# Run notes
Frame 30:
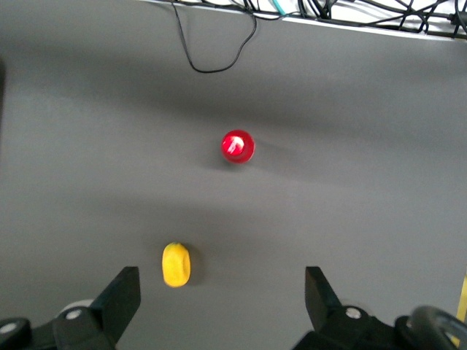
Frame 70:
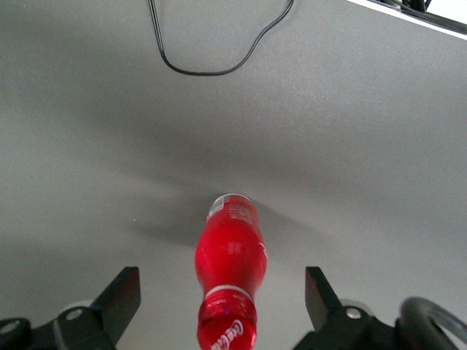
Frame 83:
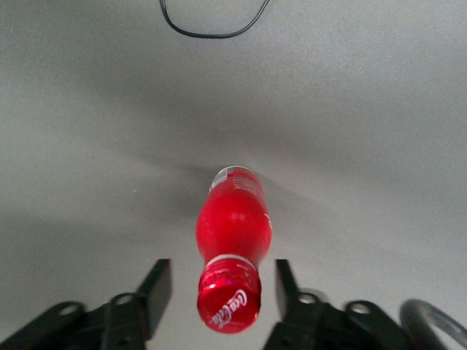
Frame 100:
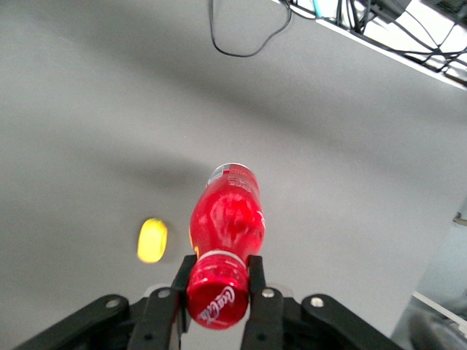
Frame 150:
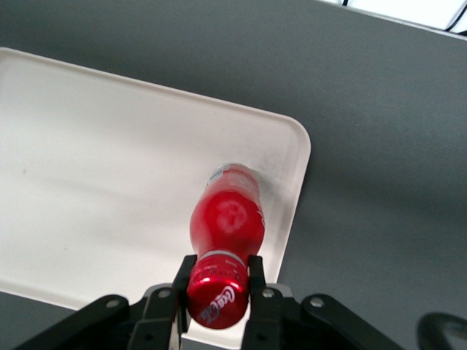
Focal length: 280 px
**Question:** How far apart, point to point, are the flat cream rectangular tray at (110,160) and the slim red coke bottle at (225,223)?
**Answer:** about 21.2 cm

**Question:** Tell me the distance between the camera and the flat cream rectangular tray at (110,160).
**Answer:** about 31.5 cm

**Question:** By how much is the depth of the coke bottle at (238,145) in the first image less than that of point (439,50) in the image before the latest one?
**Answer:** 12.3 cm

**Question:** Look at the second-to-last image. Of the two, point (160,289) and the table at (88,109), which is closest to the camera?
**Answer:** point (160,289)

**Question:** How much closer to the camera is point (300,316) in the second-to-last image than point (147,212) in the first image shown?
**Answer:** 44.4 cm

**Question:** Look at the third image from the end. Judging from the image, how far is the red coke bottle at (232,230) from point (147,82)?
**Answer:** about 18.7 cm

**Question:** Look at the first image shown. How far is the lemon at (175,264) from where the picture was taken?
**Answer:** about 50.4 cm

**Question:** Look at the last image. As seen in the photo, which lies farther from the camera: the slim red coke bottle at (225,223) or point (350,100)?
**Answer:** point (350,100)

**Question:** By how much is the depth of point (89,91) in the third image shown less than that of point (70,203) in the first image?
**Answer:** 28.1 cm

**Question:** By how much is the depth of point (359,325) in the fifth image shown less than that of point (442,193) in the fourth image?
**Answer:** 46.0 cm

